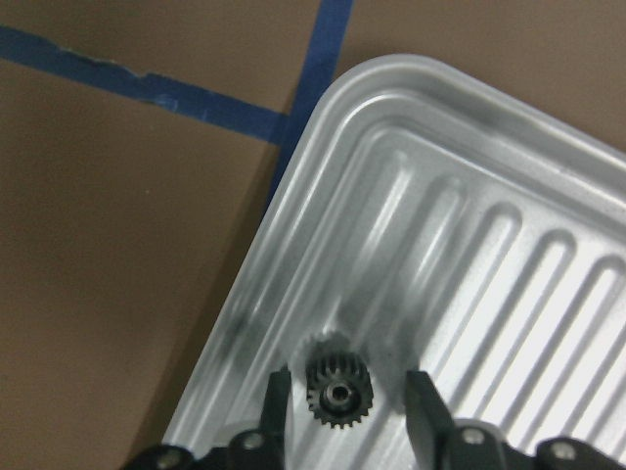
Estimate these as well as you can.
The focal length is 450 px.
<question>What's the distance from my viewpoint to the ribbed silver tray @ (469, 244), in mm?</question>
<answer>Roughly 149 millimetres from the viewpoint.</answer>
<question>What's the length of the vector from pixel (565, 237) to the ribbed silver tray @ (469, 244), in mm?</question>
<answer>32 millimetres</answer>
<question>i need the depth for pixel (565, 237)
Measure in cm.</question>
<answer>15 centimetres from the camera.</answer>
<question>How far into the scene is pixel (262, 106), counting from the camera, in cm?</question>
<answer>Somewhere near 15 centimetres.</answer>
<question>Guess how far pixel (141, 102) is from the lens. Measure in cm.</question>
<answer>15 centimetres.</answer>
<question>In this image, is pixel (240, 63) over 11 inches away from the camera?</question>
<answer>No.</answer>
